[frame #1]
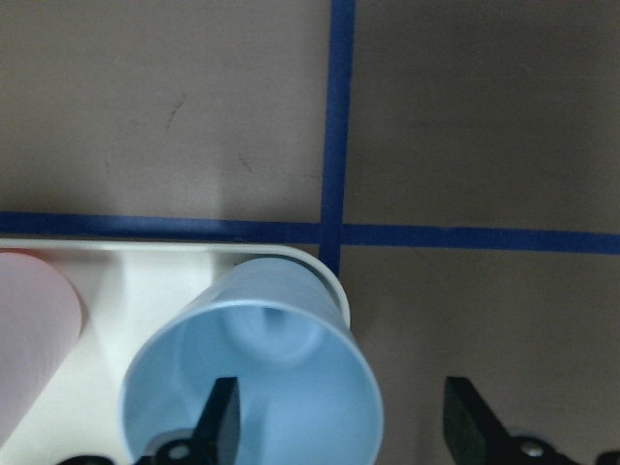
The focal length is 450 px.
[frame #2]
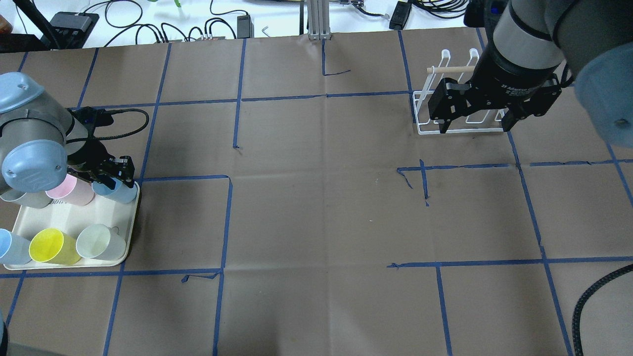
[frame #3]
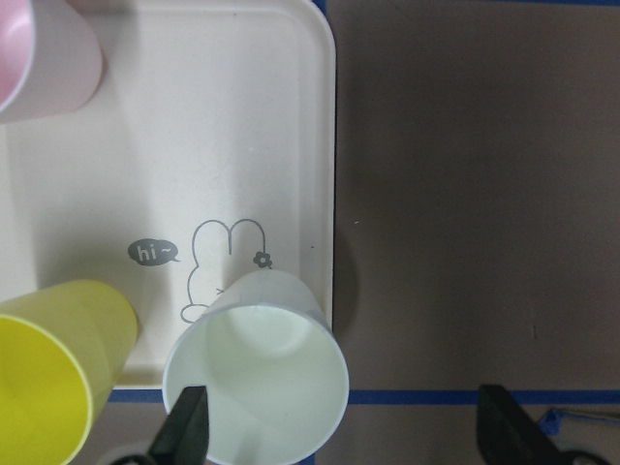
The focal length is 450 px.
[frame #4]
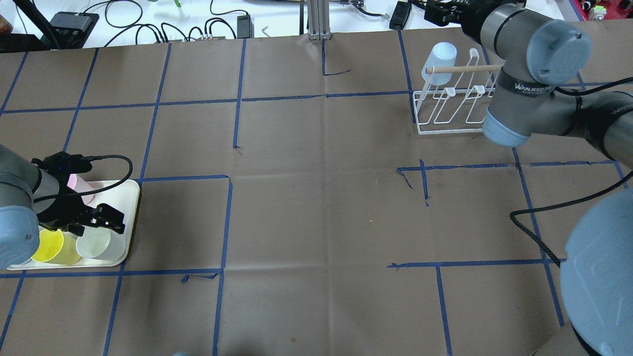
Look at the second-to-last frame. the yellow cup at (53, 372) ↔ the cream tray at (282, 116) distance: 18.3 centimetres.
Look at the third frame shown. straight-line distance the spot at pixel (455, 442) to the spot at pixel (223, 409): 16.5 centimetres.
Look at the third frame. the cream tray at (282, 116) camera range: 24.7 centimetres.
